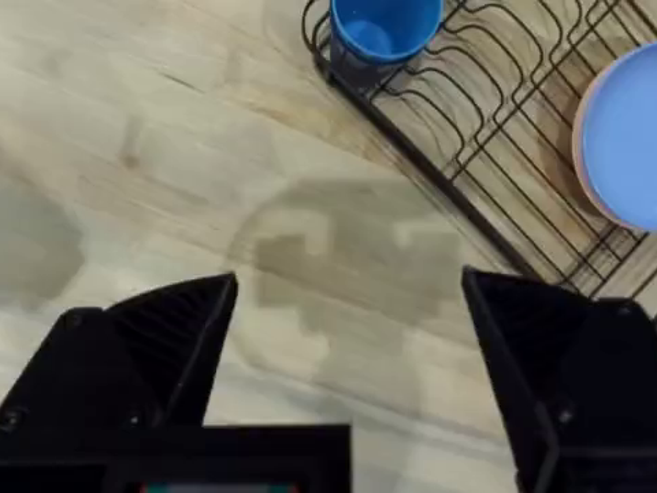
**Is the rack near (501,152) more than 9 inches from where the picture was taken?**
yep

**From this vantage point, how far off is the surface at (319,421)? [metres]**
around 0.500 metres

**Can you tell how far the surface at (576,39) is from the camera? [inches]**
around 19.4 inches

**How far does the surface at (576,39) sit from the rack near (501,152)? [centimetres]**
around 13.8 centimetres

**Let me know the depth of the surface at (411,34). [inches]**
around 15.1 inches

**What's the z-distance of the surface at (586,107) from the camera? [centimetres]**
around 44.9 centimetres

